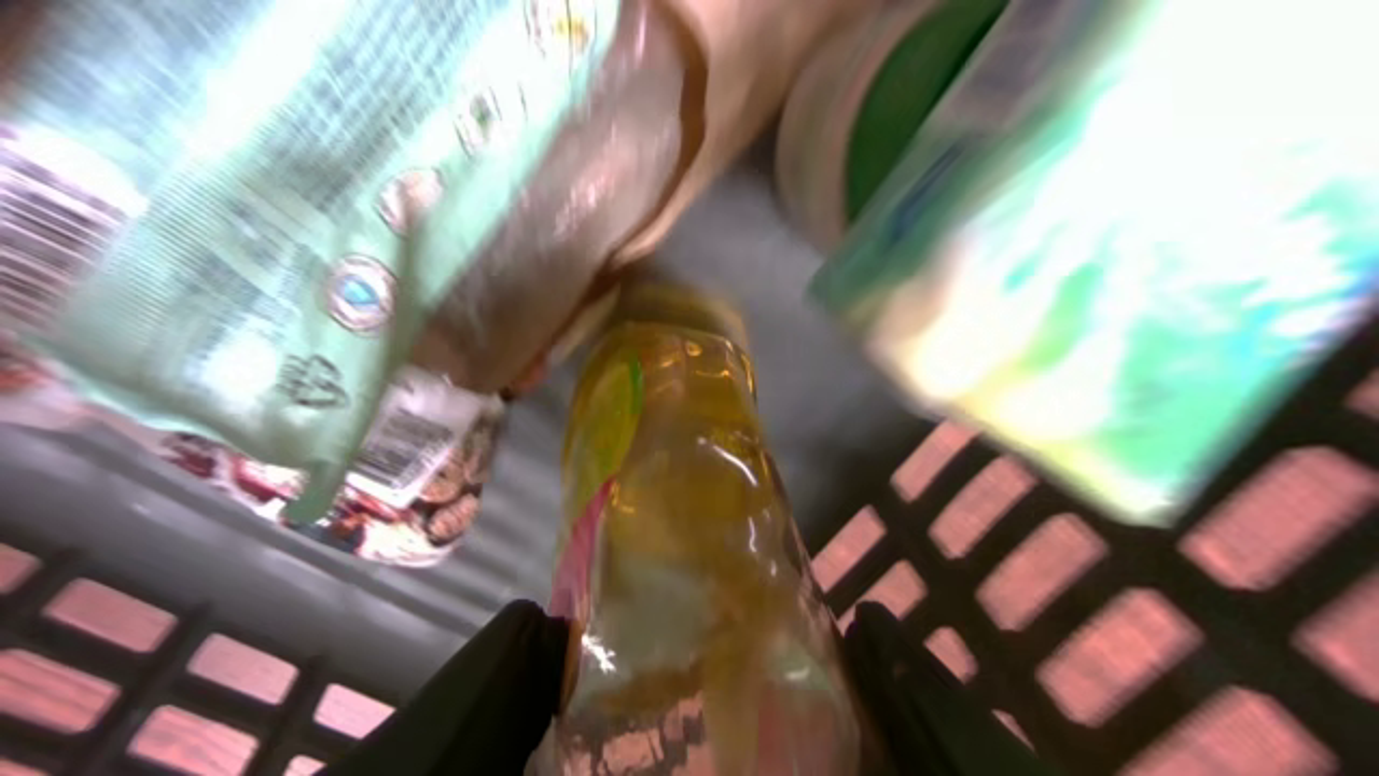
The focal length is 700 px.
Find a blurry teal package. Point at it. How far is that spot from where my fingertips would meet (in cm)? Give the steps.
Where the fingertips would meet: at (685, 637), depth ~ 9.5 cm
Blurry teal package: at (1121, 240), depth ~ 7.5 cm
Forward = object depth - fingertip depth = 7.5 - 9.5 = -2.0 cm
Right of the fingertips ~ 4.7 cm
Down from the fingertips ~ -5.0 cm
Straight-line distance = sqrt(forward**2 + right**2 + down**2) = sqrt((-2.0)**2 + 4.7**2 + (-5.0)**2) = 7.1 cm
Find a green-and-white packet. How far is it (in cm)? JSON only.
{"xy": [283, 197], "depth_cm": 10.9}
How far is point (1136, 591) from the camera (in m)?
0.130
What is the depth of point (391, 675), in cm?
21.8
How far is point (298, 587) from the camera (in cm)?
21.1
